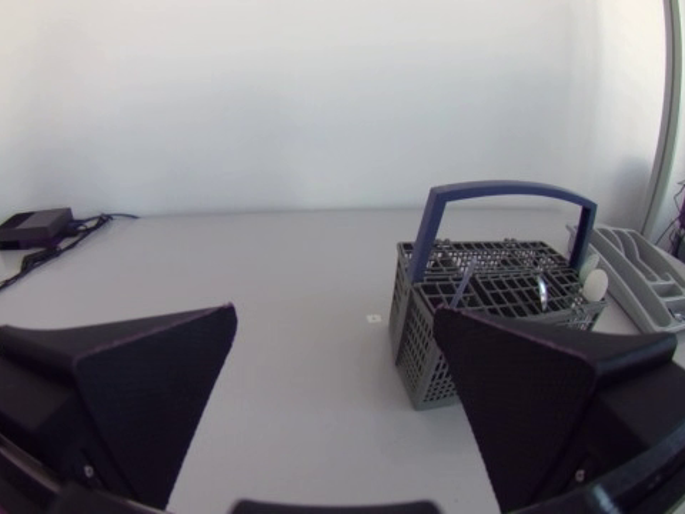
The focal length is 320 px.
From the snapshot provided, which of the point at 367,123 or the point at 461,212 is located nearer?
the point at 367,123

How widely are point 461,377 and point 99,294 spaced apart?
541 mm

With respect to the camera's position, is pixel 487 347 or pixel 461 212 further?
pixel 461 212

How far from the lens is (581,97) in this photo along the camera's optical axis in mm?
694

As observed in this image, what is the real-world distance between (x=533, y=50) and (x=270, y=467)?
0.99m

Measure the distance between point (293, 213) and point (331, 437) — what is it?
0.54 m

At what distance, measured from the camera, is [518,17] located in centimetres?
56.5

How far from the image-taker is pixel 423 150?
722mm

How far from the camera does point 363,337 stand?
15.64 inches

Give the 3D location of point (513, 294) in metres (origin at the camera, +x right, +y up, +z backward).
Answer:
(0.163, -0.039, -0.279)

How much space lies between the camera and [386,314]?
1.435 feet

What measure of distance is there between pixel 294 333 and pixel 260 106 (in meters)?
0.48

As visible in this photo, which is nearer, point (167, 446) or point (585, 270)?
point (167, 446)

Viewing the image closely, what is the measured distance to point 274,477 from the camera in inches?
9.13

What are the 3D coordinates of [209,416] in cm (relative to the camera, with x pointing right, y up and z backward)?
(-13.2, -16.3, -27.8)

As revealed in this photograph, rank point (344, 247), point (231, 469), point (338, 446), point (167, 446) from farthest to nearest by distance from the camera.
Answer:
1. point (344, 247)
2. point (338, 446)
3. point (231, 469)
4. point (167, 446)

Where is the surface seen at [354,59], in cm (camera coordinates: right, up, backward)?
(2.8, 41.8, -59.5)

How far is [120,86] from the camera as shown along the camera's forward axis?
525mm

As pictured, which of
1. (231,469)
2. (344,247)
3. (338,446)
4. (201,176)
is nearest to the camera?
(231,469)

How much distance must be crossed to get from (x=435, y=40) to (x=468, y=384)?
0.75m

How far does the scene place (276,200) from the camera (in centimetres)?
73.0

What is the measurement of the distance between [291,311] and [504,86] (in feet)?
2.39

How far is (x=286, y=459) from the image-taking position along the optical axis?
25.0cm
